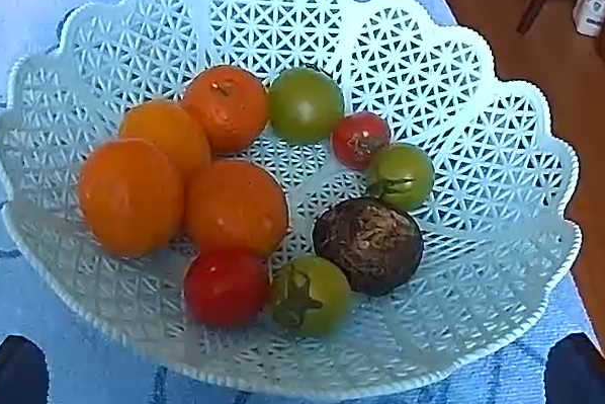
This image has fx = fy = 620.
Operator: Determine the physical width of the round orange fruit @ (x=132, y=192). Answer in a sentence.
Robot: To fit around the round orange fruit @ (x=132, y=192), the fingers should spread 0.036 m.
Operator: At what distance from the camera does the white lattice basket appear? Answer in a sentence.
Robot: Along the camera's viewing axis, the white lattice basket is 0.225 m out.
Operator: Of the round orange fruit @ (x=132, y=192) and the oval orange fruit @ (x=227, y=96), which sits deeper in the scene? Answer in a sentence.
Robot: Looking at the round orange fruit @ (x=132, y=192) and the oval orange fruit @ (x=227, y=96), the one further back is the oval orange fruit.
